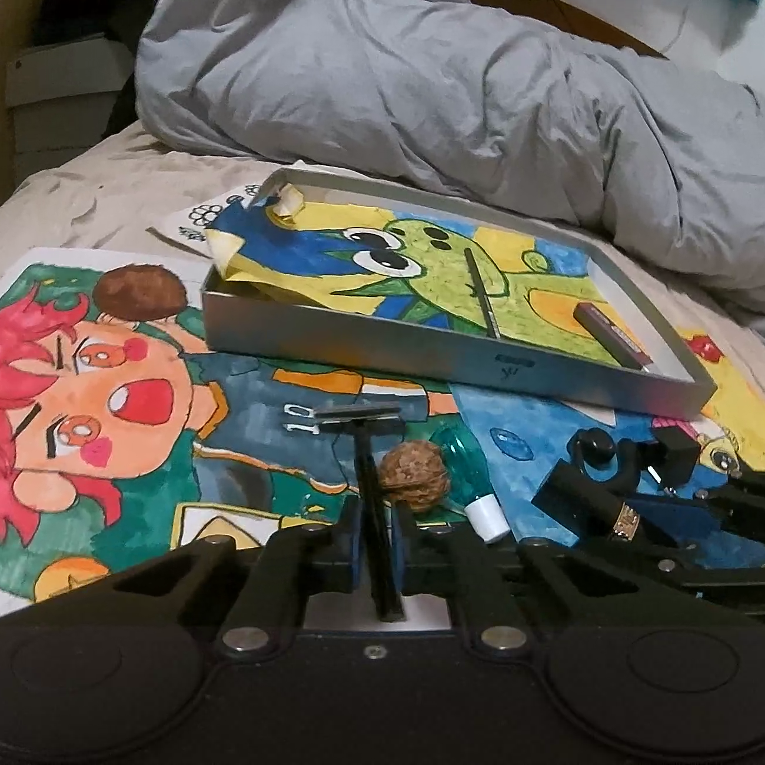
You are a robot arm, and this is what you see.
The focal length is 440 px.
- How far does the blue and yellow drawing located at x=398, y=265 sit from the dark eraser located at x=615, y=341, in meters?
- 0.184 m
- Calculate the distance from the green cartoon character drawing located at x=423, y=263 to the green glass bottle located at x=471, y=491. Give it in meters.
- 0.225 m
